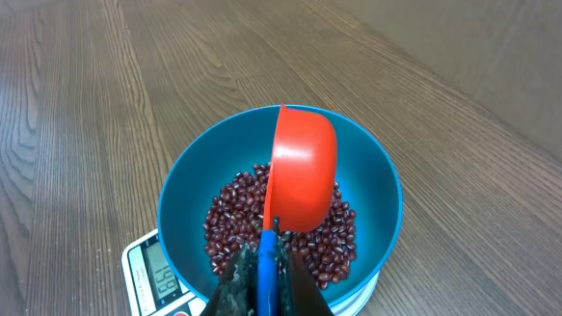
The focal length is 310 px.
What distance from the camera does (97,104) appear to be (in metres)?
0.461

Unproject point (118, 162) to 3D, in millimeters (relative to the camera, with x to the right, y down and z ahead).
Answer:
(-202, 5, 384)

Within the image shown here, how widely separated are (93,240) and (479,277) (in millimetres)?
365

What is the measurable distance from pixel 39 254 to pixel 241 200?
0.743 feet

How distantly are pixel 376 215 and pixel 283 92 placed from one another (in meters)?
0.251

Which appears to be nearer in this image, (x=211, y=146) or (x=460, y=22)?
(x=211, y=146)

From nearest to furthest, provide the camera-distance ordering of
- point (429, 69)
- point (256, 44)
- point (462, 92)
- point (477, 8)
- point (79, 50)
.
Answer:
point (477, 8) < point (462, 92) < point (429, 69) < point (256, 44) < point (79, 50)

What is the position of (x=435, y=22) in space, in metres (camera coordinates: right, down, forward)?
(0.200, -0.175, 0.402)

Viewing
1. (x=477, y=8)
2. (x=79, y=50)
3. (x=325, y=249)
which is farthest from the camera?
(x=79, y=50)

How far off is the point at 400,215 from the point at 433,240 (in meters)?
0.126

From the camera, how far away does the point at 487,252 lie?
0.913 feet

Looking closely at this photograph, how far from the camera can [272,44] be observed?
0.519 m

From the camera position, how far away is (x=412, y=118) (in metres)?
0.388

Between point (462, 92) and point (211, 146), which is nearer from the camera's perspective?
point (211, 146)

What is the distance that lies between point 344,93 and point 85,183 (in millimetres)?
346

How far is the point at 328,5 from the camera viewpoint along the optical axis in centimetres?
58.9

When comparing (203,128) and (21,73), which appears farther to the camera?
(21,73)

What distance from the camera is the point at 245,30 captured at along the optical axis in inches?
21.91

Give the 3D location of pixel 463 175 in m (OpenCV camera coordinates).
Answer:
(0.191, 0.019, 0.330)

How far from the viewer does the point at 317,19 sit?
559mm

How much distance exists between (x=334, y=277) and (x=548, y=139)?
286 mm

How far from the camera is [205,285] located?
0.204 meters

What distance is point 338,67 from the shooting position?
1.519 feet
